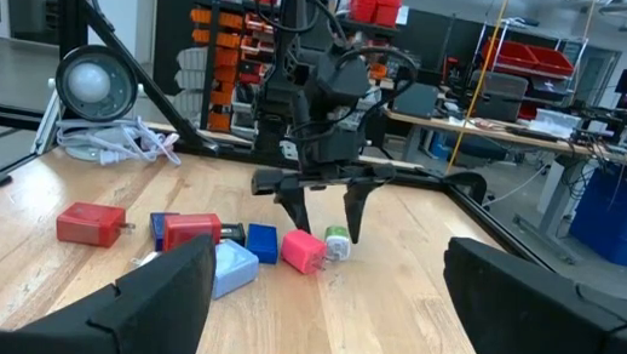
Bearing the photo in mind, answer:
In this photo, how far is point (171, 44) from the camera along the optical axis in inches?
153.33

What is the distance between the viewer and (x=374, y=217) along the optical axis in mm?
615

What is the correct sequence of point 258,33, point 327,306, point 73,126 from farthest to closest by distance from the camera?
point 258,33, point 73,126, point 327,306

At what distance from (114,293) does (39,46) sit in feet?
18.926

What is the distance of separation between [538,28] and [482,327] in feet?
16.428

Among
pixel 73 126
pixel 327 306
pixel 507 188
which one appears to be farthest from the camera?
pixel 507 188

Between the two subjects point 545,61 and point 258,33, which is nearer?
point 258,33

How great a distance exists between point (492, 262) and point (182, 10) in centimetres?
423.0

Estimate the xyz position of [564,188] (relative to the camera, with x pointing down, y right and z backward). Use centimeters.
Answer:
(8.2, 175.3, -282.1)

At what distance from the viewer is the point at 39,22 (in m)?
4.353

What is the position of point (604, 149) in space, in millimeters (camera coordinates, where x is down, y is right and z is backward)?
(-168, 1802, -2515)

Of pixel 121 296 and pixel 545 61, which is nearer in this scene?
pixel 121 296

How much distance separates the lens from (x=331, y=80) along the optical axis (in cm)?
43.6

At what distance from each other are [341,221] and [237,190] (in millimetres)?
171

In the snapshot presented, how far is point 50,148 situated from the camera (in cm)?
61.7

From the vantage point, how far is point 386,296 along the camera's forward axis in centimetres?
42.2

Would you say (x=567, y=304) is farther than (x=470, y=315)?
No

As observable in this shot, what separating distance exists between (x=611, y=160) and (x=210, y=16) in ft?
8.841

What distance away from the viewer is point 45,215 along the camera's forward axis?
1.420 ft

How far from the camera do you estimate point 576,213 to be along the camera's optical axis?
9.916 ft

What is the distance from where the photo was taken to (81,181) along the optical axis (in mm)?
536

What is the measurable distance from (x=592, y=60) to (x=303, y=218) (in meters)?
5.138

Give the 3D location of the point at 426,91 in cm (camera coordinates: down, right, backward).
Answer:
(-49.4, 65.1, -230.7)
